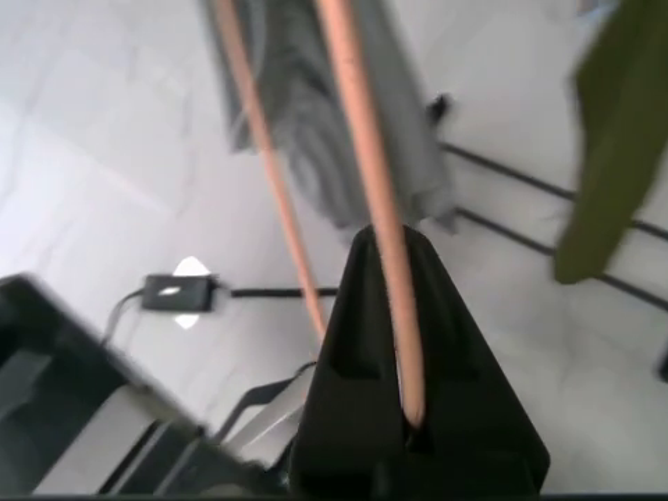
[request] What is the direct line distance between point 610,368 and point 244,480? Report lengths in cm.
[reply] 83.4cm
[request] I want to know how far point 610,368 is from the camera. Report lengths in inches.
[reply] 35.6in
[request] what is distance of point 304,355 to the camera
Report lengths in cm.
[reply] 111.5cm
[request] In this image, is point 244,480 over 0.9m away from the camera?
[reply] no
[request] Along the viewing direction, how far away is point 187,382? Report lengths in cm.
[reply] 118.5cm
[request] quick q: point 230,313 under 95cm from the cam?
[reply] no
